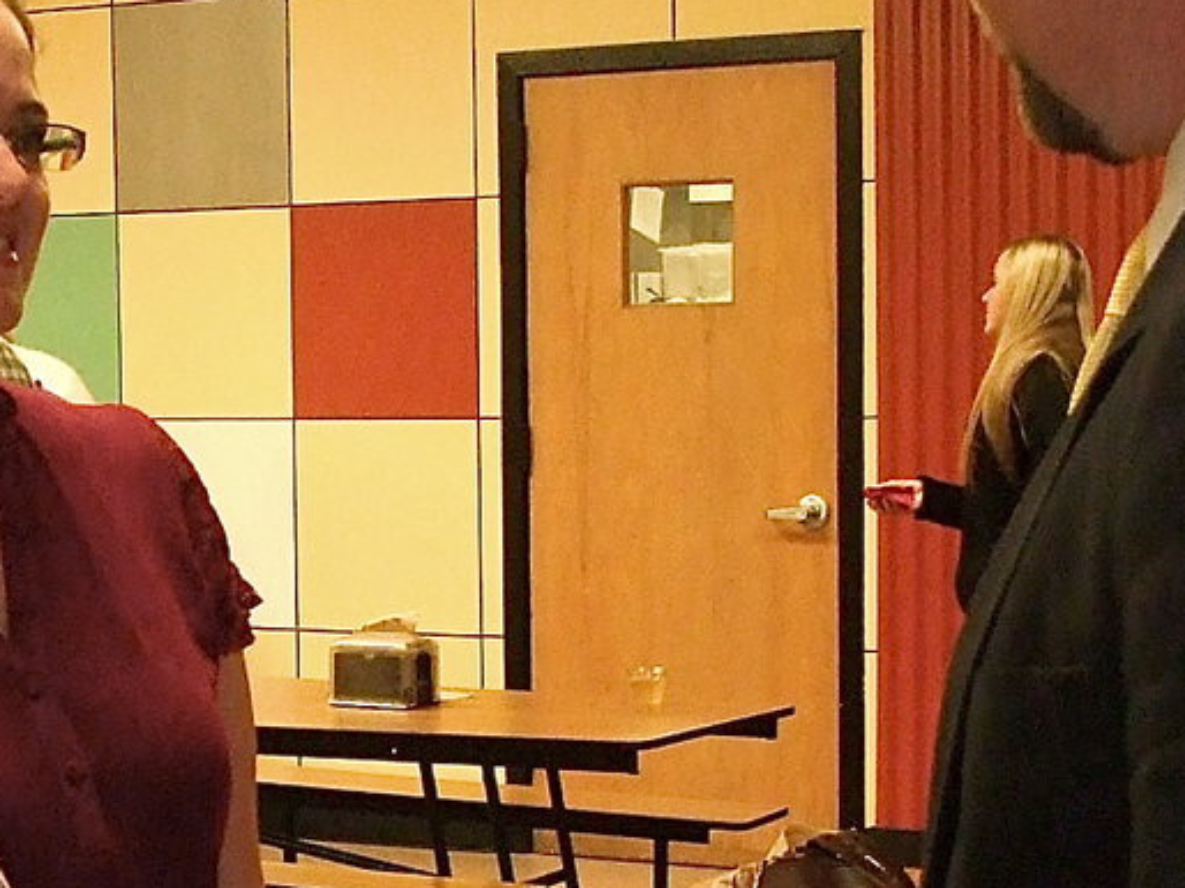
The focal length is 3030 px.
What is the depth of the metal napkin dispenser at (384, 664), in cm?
690.6
